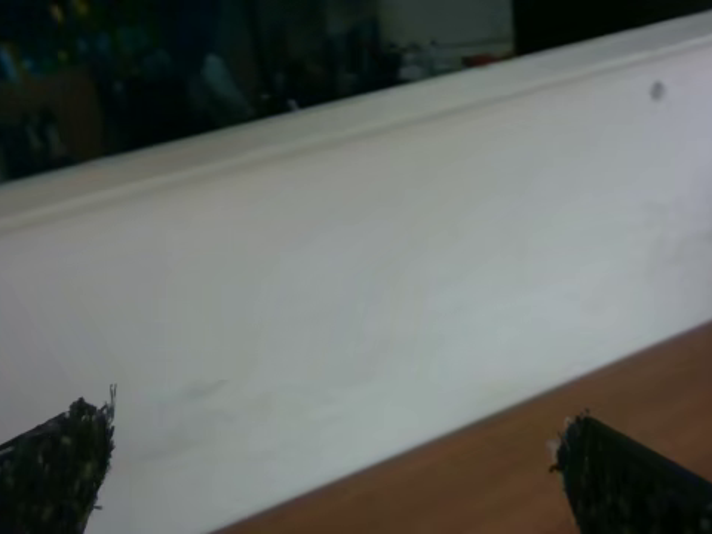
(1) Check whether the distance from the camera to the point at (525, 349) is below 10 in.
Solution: no
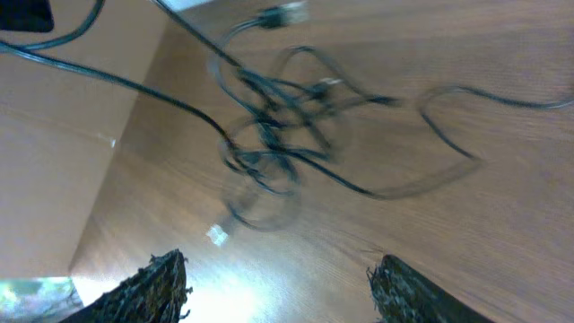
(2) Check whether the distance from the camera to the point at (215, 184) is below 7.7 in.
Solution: no
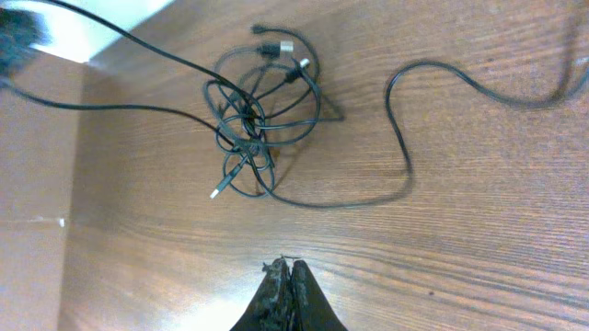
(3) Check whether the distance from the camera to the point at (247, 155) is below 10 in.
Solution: no
